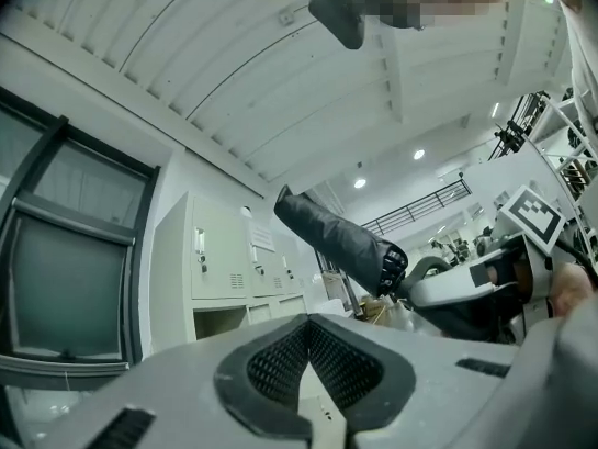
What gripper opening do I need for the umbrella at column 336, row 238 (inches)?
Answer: roughly 2.2 inches
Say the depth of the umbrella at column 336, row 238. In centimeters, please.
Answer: roughly 20.0 centimeters
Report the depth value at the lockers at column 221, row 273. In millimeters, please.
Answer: roughly 604 millimeters
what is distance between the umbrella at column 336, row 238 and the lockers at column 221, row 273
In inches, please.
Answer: roughly 22.2 inches
